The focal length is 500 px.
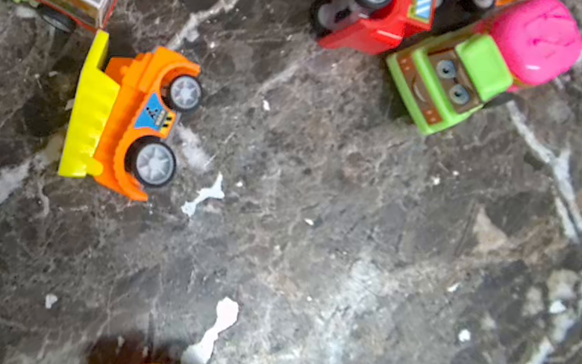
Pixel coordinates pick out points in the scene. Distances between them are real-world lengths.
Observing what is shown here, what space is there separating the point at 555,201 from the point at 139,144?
0.170m

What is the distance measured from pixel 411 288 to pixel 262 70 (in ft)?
0.302

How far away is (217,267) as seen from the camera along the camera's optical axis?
0.181 metres

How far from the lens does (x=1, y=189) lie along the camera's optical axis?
5.85 inches

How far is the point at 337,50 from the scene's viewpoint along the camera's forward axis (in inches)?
7.86

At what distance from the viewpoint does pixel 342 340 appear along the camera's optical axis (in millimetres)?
201

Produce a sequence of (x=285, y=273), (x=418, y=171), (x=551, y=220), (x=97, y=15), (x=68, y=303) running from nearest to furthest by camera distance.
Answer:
(x=97, y=15) < (x=68, y=303) < (x=285, y=273) < (x=418, y=171) < (x=551, y=220)

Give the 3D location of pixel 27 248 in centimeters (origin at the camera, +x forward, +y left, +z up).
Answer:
(15.3, 8.5, -2.2)

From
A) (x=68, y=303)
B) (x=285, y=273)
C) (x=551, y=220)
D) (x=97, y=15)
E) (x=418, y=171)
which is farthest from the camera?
(x=551, y=220)

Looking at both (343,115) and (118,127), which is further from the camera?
(343,115)

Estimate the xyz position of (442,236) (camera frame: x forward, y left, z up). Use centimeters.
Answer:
(21.8, -5.1, -1.7)

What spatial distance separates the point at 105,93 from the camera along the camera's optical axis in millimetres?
139

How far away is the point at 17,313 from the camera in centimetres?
15.2

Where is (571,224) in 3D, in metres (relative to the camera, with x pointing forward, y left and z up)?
(0.241, -0.101, -0.013)

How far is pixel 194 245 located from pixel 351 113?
0.075 m

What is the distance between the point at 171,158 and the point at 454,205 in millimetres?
119

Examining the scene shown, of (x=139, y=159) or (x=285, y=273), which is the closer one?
(x=139, y=159)

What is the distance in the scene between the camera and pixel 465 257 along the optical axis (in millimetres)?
221

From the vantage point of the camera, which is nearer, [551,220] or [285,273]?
[285,273]

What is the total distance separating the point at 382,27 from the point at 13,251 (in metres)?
0.139

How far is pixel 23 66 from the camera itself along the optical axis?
151 mm

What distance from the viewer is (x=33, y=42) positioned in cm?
15.2

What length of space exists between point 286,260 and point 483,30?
98mm
